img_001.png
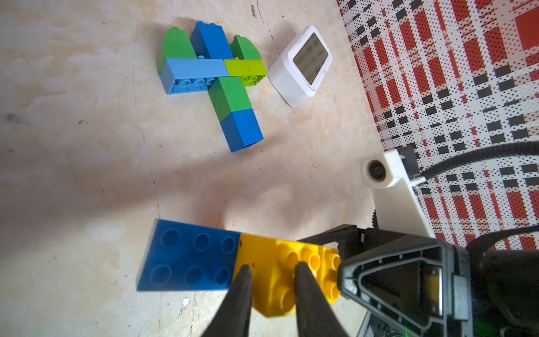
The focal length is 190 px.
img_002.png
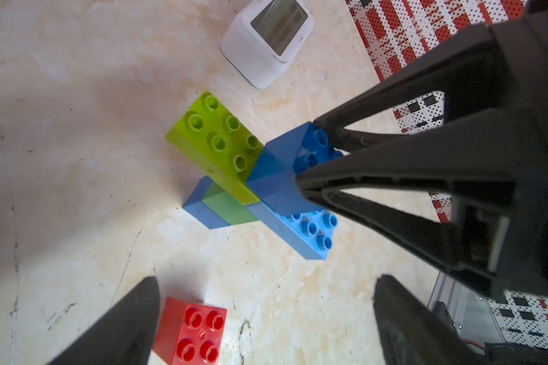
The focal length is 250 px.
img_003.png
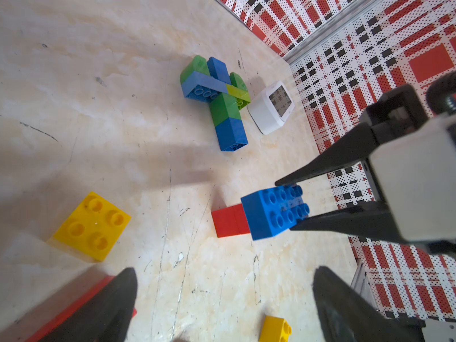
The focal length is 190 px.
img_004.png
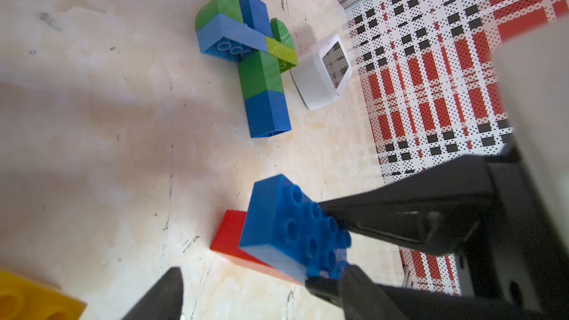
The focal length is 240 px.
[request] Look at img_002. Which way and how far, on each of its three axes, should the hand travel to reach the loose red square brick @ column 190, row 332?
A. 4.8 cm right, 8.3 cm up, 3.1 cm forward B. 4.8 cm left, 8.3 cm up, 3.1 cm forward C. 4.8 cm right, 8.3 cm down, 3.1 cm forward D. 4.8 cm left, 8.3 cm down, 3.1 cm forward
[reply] D
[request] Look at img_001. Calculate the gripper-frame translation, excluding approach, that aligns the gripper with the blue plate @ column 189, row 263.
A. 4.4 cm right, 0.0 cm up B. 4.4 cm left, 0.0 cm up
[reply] B
